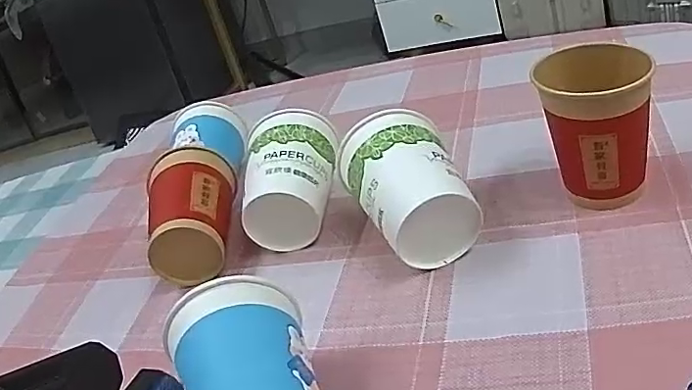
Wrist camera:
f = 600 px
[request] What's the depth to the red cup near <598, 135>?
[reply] Approx. 32.7cm.
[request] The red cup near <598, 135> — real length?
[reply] Approx. 10.4cm.
